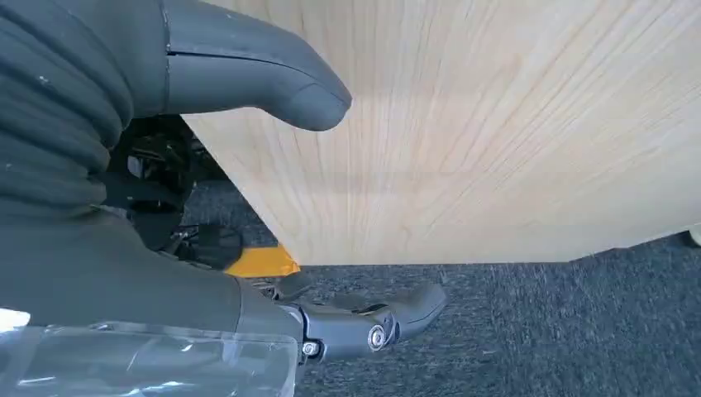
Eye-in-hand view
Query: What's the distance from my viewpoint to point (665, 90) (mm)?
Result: 187 millimeters.
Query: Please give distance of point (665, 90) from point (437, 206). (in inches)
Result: 8.2 inches.
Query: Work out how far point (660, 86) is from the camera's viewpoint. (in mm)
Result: 184 millimeters.
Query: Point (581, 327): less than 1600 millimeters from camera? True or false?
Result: True.
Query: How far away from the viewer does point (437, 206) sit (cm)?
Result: 37.1 centimeters.
